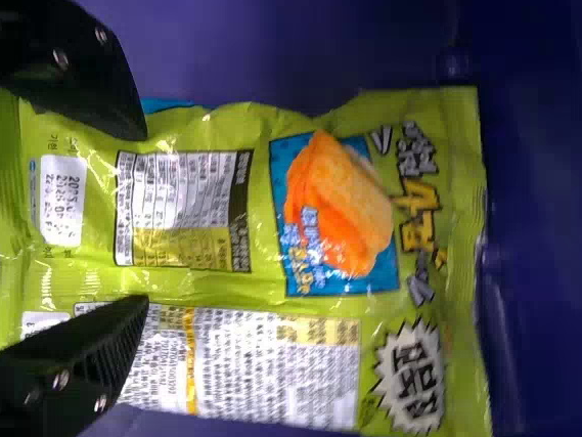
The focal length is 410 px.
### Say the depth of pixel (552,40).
I'd estimate 14.3 cm.

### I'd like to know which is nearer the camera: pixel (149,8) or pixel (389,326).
pixel (389,326)

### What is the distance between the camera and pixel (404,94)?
18.8 cm, roughly.

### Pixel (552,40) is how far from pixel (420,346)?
Around 13.0 cm, point to point.

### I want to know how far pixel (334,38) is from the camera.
It's roughly 20.6 cm from the lens.

